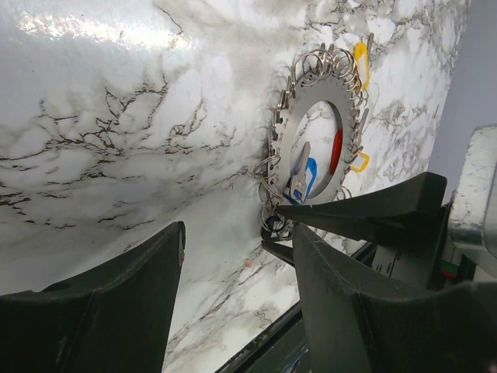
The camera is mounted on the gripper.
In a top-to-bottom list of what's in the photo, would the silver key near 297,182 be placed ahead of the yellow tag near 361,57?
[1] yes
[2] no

[2]

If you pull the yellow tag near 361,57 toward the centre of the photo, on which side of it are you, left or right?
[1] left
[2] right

[1]

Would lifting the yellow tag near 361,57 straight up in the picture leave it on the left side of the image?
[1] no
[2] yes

[1]

